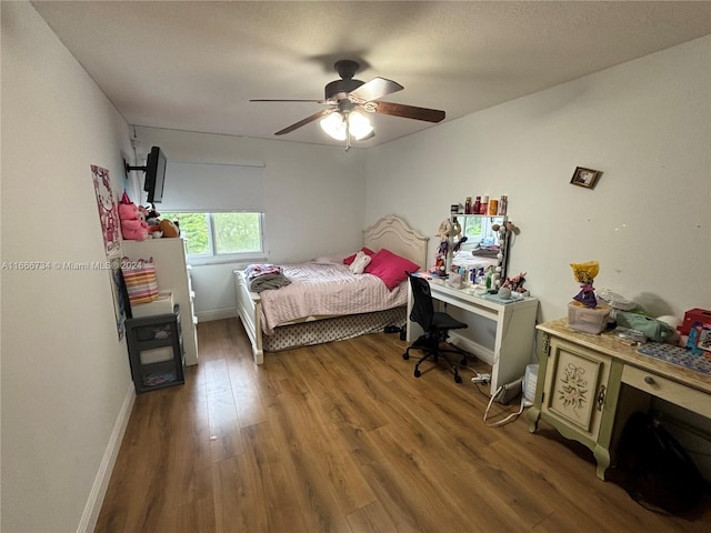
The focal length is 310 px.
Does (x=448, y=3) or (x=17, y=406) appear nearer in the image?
(x=17, y=406)

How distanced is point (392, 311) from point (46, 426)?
3.13 metres

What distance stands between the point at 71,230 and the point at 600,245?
3.21 meters

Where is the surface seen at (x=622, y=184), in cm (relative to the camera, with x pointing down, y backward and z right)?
(-53, -204, 173)

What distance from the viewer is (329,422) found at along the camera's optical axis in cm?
225

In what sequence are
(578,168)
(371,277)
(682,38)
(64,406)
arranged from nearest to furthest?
(64,406) < (682,38) < (578,168) < (371,277)

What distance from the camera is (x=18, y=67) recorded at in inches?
50.5

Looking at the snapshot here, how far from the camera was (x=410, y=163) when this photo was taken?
3959 mm

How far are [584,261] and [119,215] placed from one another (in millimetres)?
3646

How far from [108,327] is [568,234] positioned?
3.29 m

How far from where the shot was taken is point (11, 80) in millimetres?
1222

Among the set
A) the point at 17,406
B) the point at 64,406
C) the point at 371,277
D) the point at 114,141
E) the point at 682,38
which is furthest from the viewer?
the point at 371,277

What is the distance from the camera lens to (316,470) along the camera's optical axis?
1845mm

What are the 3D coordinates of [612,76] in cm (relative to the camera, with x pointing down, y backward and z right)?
(-123, -202, 166)

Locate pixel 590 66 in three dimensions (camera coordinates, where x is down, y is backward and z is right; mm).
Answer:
(-1278, -2002, 1497)

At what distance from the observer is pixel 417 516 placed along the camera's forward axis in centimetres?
158

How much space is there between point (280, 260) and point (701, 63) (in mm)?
4271

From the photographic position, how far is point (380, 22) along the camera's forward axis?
1.52 metres

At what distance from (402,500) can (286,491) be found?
2.07ft

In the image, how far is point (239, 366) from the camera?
300 centimetres

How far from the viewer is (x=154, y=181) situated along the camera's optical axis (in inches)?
110

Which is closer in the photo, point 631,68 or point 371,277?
point 631,68

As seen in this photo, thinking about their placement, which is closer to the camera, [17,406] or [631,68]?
[17,406]
